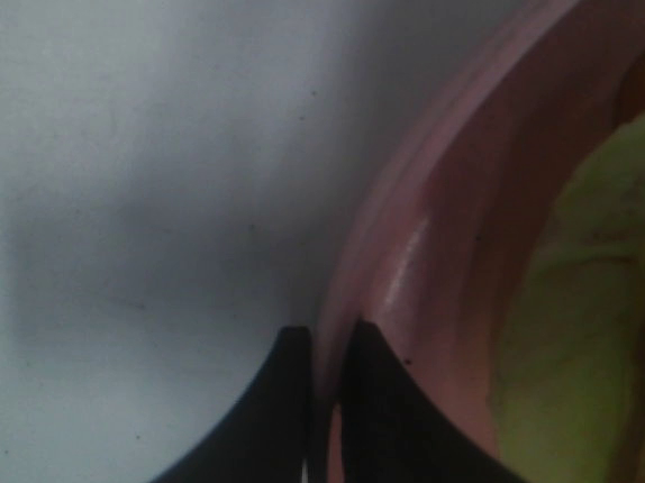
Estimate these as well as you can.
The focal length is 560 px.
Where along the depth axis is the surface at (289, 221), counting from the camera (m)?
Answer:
0.120 metres
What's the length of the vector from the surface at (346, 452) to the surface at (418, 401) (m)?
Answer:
0.026 metres
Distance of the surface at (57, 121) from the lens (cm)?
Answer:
10.5 centimetres
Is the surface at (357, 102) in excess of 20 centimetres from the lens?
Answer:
No
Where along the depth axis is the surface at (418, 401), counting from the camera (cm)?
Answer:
8.7 centimetres
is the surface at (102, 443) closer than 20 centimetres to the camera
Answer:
Yes
